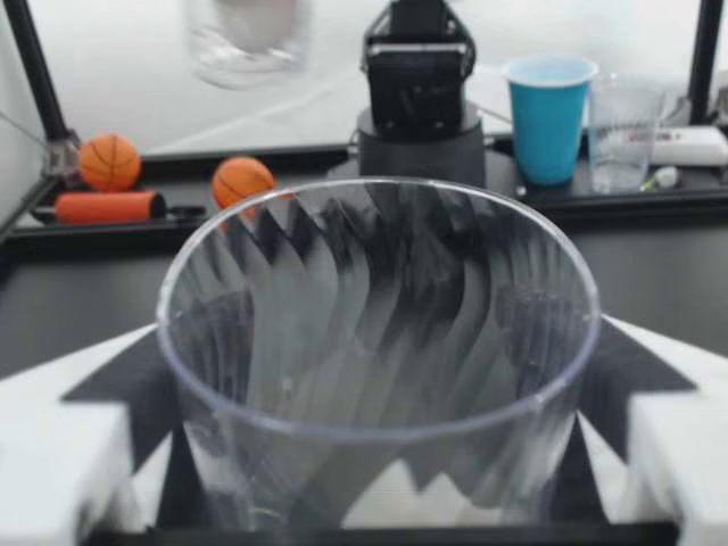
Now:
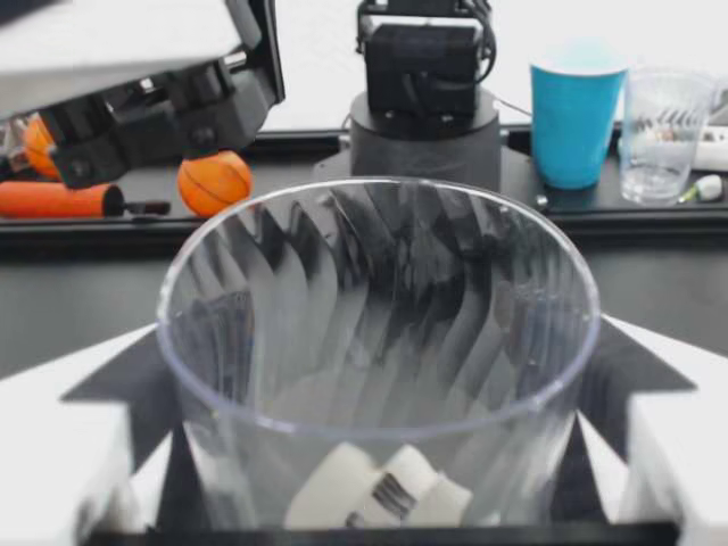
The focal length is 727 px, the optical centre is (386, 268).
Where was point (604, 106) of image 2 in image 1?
[573, 113]
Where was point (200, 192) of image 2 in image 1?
[232, 195]
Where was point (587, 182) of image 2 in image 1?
[563, 178]
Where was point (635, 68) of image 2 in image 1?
[597, 80]
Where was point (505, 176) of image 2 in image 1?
[490, 175]
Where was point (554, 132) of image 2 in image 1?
[532, 136]
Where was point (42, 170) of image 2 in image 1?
[95, 184]
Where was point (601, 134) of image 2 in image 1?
[572, 137]
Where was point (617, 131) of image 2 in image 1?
[584, 135]
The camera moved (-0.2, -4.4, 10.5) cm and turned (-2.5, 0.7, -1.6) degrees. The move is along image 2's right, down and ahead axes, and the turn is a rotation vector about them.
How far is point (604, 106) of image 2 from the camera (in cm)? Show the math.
Same point in image 1: (573, 113)
Lens distortion: small
With the camera's turn undone = (573, 113) rotated by (2.5, -0.7, 1.6) degrees = (570, 85)
Disparity in x = 570 - 604 = -34 px
Pixels from centre = 570 - 386 = 184 px
Depth = (focal length * move right - pixels from centre * move ahead) / disparity = (727 * (-0.2) - 184 * 10.5) / (-34) = (-145.4 - 1932) / (-34) = -2077.4 / (-34) = 61.1 cm
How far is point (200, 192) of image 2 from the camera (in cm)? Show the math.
Same point in image 1: (232, 195)
Lens distortion: small
With the camera's turn undone = (232, 195) rotated by (2.5, -0.7, 1.6) degrees = (224, 158)
Disparity in y = 158 - 192 = -34 px
Pixels from centre = 158 - 268 = -110 px
Depth = (focal length * move down - pixels from centre * move ahead) / disparity = (727 * (-4.4) - (-110) * 10.5) / (-34) = (-3198.8 - (-1155)) / (-34) = -2043.8 / (-34) = 60.1 cm
